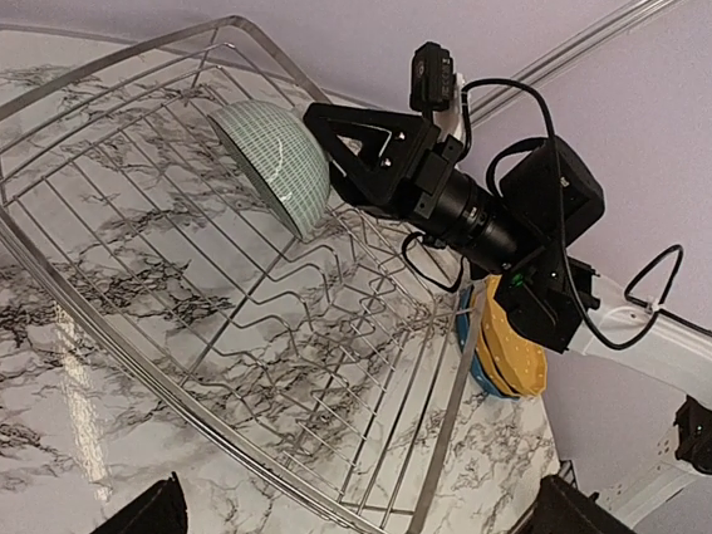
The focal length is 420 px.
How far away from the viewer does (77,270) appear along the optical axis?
0.283 metres

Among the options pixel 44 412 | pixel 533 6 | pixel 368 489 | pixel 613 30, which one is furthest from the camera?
pixel 613 30

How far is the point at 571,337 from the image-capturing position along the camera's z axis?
31.4 centimetres

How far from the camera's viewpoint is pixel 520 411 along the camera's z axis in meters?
0.636

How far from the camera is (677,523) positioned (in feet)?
1.550

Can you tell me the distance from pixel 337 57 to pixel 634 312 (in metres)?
0.518

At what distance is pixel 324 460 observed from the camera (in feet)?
1.204

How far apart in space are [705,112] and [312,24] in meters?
0.652

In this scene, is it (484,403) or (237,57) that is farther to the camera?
(484,403)

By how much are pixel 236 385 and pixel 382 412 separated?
17.2cm

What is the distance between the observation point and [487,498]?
19.64 inches

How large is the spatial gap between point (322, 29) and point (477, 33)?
263mm

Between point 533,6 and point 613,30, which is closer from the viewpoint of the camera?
point 533,6

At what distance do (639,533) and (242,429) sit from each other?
69.2 cm

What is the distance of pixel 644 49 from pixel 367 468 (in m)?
0.815

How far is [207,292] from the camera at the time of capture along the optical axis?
359 millimetres

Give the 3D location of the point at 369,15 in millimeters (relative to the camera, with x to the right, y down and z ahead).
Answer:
(19, -347, 517)

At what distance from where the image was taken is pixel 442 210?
0.976ft

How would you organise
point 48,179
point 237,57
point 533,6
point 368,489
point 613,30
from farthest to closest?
point 613,30 > point 533,6 > point 237,57 > point 368,489 > point 48,179

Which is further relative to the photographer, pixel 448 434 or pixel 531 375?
pixel 531 375

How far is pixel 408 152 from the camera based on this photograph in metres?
0.267

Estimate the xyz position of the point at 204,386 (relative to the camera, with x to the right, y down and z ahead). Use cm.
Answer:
(-12.4, 9.7, 32.2)

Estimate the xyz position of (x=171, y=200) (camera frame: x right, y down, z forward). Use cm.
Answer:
(-17.2, -6.3, 36.9)
